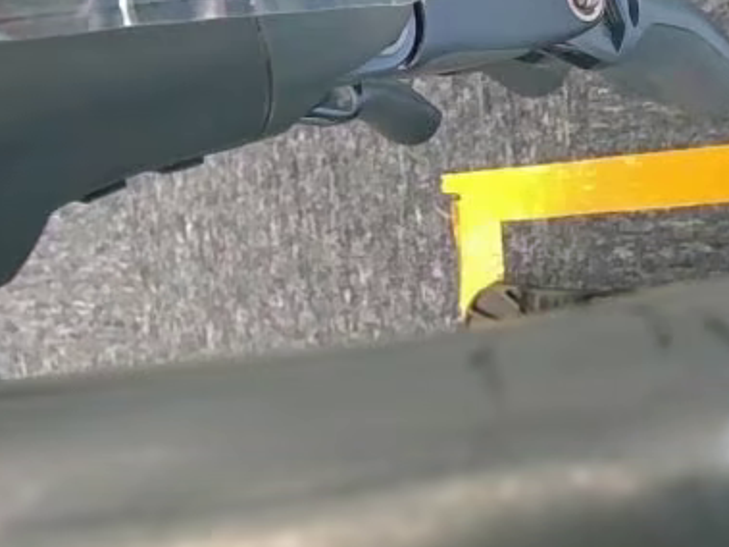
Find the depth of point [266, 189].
The camera sees point [266, 189] at a depth of 69.2 cm.
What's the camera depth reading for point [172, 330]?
Measured from the camera, point [172, 330] is 75.8 cm away.
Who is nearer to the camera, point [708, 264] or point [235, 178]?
Of point [235, 178] and point [708, 264], the one nearer the lens is point [708, 264].
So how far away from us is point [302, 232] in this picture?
The range from the camera to point [302, 232] is 67.8 cm.
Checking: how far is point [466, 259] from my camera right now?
Measured from the camera, point [466, 259] is 60.3 cm away.
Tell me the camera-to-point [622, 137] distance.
Measured from the camera, point [622, 137] is 53.5 cm away.
